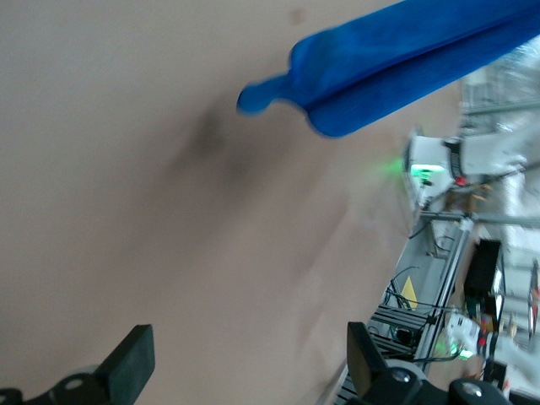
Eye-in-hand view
**would 0.08 m of forward travel leave the gripper short of the towel at [404, 59]**
yes

**Could you tell me the side and height adjustment to line the gripper up with the towel at [404, 59]?**
right by 0.13 m, then up by 0.18 m

